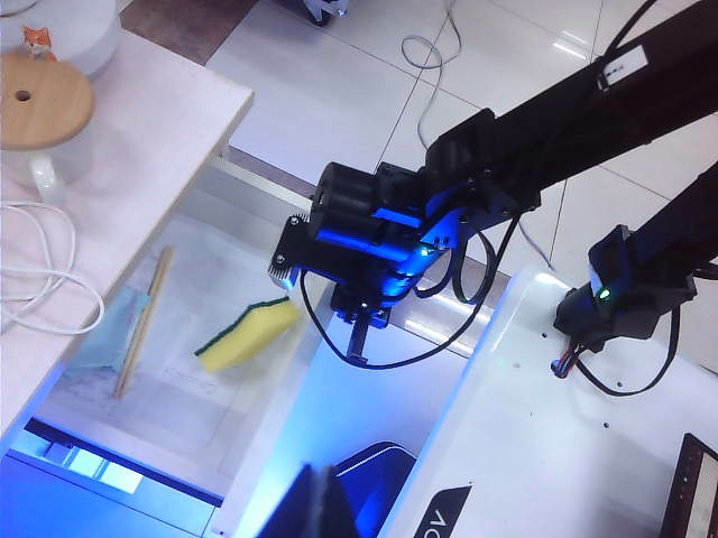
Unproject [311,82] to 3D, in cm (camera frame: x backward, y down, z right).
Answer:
(-167.6, -61.8, -18.8)

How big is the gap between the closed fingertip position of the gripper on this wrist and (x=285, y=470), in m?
1.118

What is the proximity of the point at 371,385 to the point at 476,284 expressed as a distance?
0.439m

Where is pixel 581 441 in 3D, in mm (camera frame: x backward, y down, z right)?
(-505, 169, 210)

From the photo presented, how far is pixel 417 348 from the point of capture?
1324 millimetres

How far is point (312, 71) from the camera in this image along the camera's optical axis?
1698 mm

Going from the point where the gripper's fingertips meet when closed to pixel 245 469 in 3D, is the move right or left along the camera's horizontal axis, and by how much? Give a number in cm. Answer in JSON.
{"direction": "left", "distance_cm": 11.8}

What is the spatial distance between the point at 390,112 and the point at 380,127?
0.080m

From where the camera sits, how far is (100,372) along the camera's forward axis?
56.0 centimetres

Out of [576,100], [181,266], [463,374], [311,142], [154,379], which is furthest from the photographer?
[311,142]

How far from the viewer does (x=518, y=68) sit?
6.511 feet

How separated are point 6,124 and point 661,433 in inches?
26.53

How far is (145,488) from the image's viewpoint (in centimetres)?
104.3

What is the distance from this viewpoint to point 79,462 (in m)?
0.611

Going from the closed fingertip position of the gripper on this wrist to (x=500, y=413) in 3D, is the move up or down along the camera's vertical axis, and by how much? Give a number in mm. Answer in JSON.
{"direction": "down", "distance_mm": 101}

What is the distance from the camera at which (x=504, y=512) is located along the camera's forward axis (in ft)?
1.493

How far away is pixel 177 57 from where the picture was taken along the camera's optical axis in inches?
23.31

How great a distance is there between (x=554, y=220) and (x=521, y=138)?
144.2 centimetres

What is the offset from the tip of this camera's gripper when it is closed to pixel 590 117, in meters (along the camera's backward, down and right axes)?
(-0.189, -0.123, 0.133)

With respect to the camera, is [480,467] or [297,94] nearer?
[480,467]

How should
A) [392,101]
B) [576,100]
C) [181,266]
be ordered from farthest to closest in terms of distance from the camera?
[392,101] > [181,266] > [576,100]

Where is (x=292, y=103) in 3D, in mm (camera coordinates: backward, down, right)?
(-1614, -528, -242)

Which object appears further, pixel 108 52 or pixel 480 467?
pixel 108 52

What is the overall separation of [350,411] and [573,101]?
3.382ft

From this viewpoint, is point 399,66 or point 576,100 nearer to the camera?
point 576,100

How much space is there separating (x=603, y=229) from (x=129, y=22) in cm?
164.6

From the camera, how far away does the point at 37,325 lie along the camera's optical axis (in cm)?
42.5
